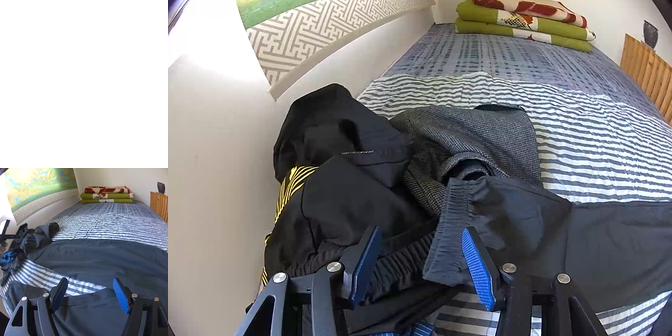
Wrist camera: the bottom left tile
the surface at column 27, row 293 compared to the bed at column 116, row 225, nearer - the surface at column 27, row 293
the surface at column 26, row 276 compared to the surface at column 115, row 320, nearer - the surface at column 115, row 320
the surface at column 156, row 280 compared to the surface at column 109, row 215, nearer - the surface at column 156, row 280
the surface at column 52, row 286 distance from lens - 238 mm
